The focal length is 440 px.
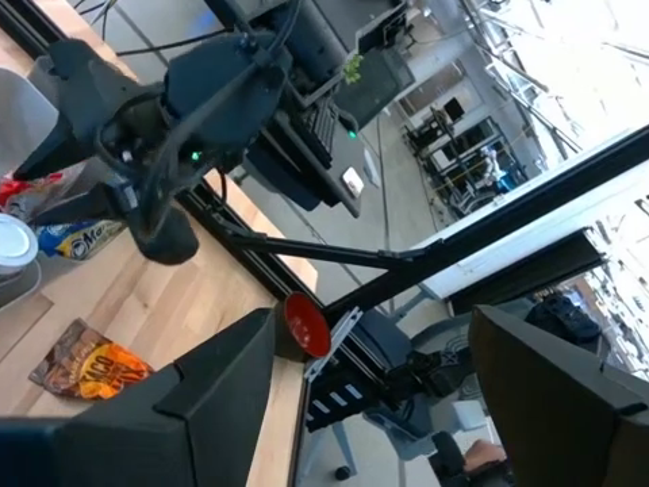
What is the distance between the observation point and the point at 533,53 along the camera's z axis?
4312mm

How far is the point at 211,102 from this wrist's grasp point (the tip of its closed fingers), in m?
0.207

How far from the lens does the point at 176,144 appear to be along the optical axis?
0.887ft

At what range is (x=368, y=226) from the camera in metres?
3.607

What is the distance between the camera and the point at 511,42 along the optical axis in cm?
434.7

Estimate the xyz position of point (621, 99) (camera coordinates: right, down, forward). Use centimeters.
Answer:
(266.0, -129.1, 383.8)

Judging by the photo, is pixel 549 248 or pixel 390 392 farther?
pixel 549 248

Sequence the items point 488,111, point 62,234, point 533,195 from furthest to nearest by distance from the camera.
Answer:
point 488,111 → point 533,195 → point 62,234

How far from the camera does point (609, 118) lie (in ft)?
12.892

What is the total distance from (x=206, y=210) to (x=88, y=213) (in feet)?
1.207

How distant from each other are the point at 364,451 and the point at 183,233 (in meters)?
2.109

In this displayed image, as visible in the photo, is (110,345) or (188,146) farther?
(110,345)

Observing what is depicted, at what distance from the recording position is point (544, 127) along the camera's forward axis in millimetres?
4379

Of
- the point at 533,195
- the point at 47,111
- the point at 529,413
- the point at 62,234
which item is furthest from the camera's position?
the point at 533,195

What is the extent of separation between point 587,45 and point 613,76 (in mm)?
393

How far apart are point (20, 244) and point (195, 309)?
29.3 centimetres

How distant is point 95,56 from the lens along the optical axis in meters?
0.336

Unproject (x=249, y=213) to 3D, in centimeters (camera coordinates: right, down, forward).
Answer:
(-14.0, -5.7, 82.8)

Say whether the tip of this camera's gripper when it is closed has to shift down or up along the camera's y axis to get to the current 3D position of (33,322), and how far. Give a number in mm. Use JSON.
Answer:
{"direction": "down", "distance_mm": 54}

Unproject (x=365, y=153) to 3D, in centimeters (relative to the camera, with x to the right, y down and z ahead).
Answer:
(16.1, -35.0, 170.9)

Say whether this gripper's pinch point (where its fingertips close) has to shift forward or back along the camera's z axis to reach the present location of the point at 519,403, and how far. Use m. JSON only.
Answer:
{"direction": "back", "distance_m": 0.027}

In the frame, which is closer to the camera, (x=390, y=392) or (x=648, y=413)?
(x=648, y=413)

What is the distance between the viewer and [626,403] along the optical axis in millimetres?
59

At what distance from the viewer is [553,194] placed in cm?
63.2

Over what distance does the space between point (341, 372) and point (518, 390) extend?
80.1 centimetres

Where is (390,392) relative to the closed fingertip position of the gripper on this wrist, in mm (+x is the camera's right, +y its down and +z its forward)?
(123, 288, 787)

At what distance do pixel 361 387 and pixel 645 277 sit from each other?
397.2cm
